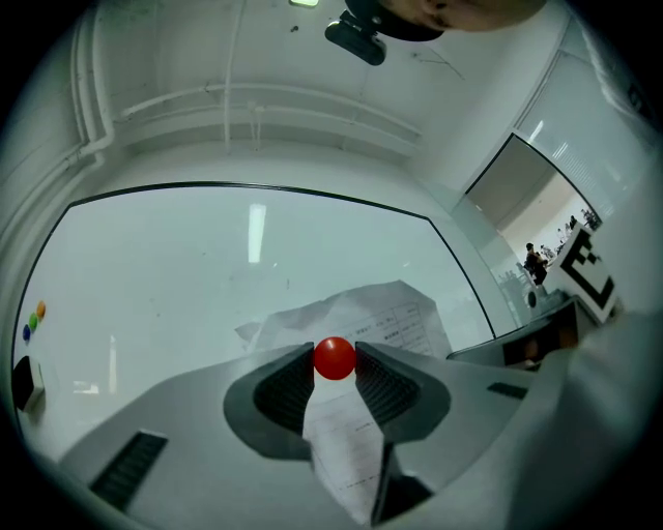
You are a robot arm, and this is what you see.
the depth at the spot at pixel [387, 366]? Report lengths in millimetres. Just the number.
66

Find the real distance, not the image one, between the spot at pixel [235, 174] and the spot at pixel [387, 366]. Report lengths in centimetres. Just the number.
133.4

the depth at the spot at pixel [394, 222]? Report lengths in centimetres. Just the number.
43.3

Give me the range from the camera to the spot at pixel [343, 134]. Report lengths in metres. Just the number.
1.388

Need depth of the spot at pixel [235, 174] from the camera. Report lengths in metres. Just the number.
0.934

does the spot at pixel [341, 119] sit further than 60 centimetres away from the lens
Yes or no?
yes

